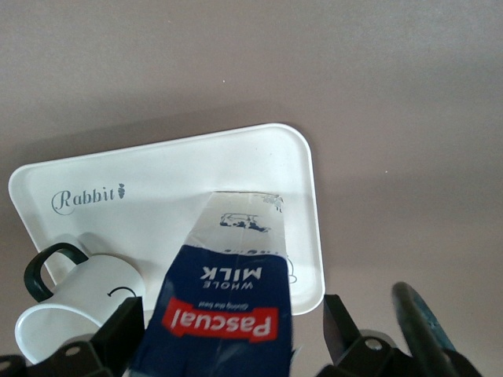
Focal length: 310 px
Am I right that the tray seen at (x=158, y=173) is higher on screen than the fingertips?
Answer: Yes.
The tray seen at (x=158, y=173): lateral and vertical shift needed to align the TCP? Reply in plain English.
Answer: Relative to where the gripper currently aims, the tray seen at (x=158, y=173) lies 0.081 m left and 0.059 m up.
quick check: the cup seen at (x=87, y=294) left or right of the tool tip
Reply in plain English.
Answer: With respect to the fingers, the cup seen at (x=87, y=294) is located on the left.
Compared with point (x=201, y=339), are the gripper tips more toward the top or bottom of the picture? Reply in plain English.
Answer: The gripper tips are nearer the top of the picture than point (x=201, y=339).
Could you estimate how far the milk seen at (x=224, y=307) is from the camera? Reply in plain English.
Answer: From the lens, the milk seen at (x=224, y=307) is about 0.147 m away.
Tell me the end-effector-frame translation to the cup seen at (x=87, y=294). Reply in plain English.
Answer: The fingertips will meet the cup seen at (x=87, y=294) after a gripper-frame move of 0.139 m left, 0.049 m down and 0.108 m forward.
